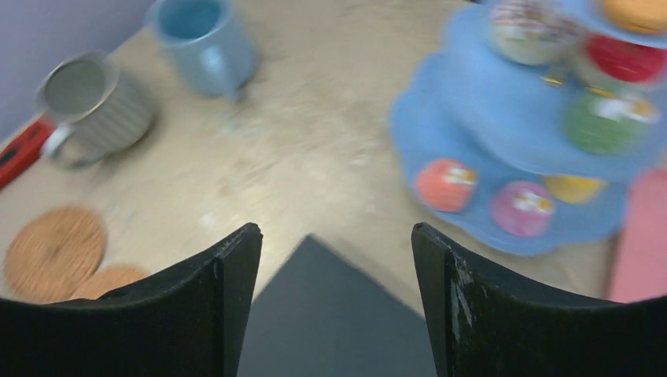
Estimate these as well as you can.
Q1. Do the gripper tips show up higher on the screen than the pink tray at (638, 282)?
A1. yes

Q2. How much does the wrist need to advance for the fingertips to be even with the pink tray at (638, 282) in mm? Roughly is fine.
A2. approx. 53 mm

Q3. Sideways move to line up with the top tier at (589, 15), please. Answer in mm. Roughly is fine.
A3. 131 mm to the right

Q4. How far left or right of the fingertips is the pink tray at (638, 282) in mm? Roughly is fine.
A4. 283 mm to the right

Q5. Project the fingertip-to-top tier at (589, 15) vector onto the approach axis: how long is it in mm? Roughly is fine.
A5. approx. 100 mm

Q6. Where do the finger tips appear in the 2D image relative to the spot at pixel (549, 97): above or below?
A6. below

